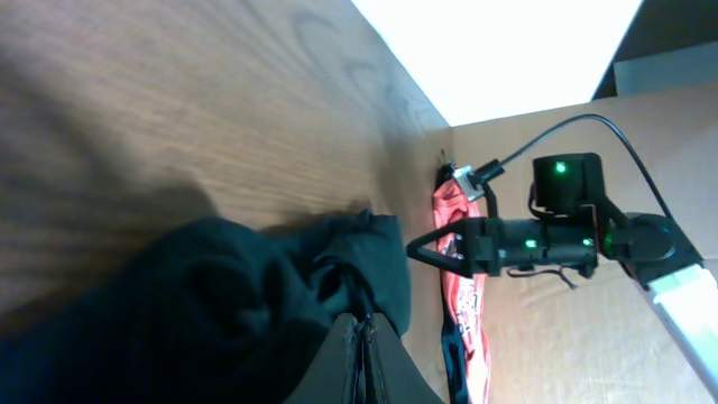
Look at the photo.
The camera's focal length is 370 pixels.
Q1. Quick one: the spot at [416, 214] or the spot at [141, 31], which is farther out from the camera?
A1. the spot at [416, 214]

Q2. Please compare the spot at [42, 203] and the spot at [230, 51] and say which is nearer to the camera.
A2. The spot at [42, 203], it seems.

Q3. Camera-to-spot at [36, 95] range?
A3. Somewhere near 14.2 centimetres.

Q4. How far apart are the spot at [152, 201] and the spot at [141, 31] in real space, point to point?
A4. It comes to 8.8 centimetres.

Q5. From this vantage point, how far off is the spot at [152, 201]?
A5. Its depth is about 18.3 centimetres.

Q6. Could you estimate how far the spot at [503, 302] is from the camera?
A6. Roughly 97.5 centimetres from the viewpoint.

